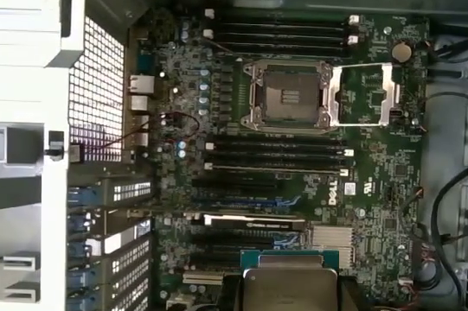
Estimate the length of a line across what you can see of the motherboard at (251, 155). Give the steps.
True span ≈ 29.0 cm
Edges: (147, 156), (419, 155)
Apparent span = √((419 − 147)² + (156 − 155)²) = 272 px
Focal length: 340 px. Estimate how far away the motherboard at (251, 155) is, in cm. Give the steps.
Distance = focal length × true span / apparent span = 340 × 29.0 / 272 = 36.2 cm
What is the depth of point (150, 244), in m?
0.37
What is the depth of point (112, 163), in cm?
31.0
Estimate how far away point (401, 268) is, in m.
0.37
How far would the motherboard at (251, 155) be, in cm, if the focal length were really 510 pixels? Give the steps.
Distance = focal length × true span / apparent span = 510 × 29.0 / 272 = 54.4 cm
